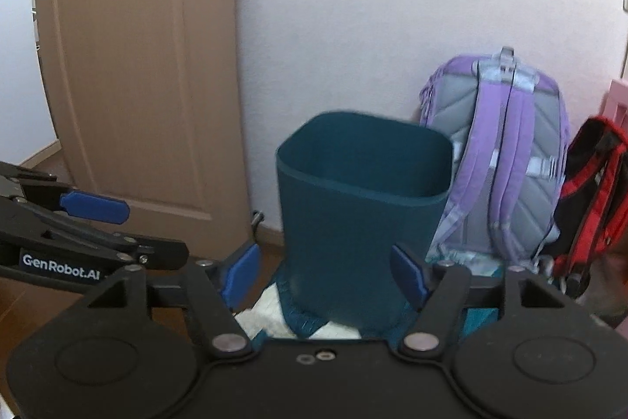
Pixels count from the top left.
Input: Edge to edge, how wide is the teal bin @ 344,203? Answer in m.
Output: Best guess: 0.187 m.
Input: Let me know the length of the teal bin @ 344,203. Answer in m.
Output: 0.337 m end to end.
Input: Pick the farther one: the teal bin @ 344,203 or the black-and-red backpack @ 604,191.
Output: My answer is the black-and-red backpack.
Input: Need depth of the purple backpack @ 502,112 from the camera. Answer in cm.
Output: 57.9 cm or so.
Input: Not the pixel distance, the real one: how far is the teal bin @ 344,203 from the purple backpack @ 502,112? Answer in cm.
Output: About 43.2 cm, straight-line.
